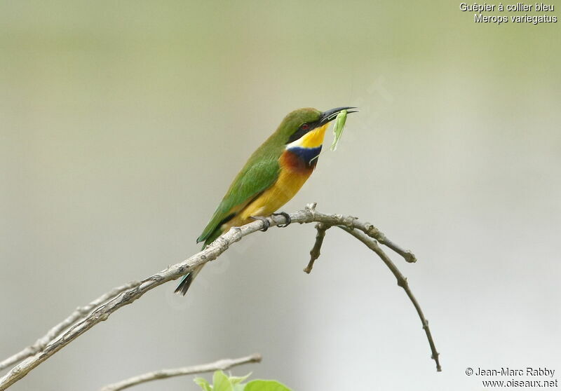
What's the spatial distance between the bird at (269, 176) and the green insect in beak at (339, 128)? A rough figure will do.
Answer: 0.11 m
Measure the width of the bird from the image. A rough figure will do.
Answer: 0.04 m
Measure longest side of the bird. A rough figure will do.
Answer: 0.18 m
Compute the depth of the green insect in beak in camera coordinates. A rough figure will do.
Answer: 0.60 m
